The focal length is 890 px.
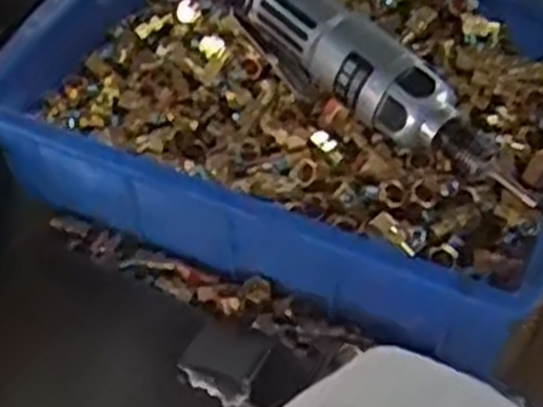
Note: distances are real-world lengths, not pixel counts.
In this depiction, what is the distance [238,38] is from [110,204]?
117mm

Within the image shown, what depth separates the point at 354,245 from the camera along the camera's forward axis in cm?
38.7

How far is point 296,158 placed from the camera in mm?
424

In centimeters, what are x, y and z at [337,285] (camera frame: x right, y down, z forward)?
(3.1, 3.8, 41.3)

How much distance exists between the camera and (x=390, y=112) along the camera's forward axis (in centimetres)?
41.3

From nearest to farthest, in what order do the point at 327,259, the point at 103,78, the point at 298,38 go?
the point at 327,259, the point at 298,38, the point at 103,78

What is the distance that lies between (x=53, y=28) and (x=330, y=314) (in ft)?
0.725

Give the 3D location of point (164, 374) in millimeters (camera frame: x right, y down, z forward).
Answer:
(-50, 80, 419)

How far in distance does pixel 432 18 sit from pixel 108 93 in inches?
7.20

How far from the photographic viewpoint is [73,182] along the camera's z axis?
0.458 m

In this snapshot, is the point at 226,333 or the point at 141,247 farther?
the point at 141,247

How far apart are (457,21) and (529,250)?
14.4 centimetres

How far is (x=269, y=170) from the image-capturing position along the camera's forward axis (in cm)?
43.1

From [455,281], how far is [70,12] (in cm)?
27.6

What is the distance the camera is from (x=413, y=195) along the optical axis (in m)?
0.407

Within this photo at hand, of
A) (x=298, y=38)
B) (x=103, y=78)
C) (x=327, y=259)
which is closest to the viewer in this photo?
(x=327, y=259)

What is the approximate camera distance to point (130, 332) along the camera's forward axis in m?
0.430

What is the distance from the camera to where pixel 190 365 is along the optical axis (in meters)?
0.420

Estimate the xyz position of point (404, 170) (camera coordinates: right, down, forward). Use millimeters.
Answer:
(65, -16, 431)

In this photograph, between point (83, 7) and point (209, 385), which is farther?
point (83, 7)

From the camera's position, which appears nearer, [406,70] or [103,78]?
[406,70]

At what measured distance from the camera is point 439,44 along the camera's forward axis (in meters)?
0.479

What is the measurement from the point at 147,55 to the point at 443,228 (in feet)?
0.680
